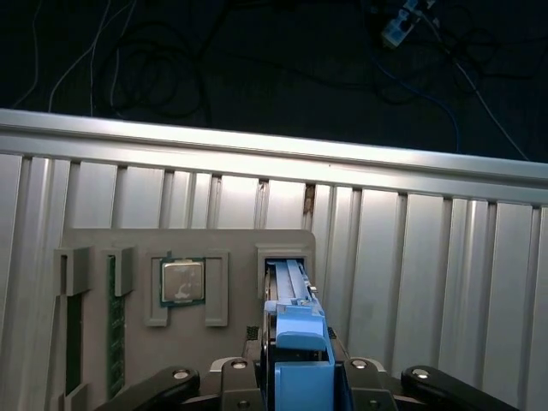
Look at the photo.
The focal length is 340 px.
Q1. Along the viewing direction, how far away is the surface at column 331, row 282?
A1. 28.8 cm.

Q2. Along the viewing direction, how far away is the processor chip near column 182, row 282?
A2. 26.7 cm.

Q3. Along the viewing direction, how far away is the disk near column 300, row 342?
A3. 11.8 cm.

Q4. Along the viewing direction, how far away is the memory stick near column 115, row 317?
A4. 26.2 cm.

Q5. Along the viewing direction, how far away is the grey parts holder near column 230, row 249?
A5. 27.7 cm.

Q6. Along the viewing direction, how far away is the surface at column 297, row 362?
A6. 11.5 cm.

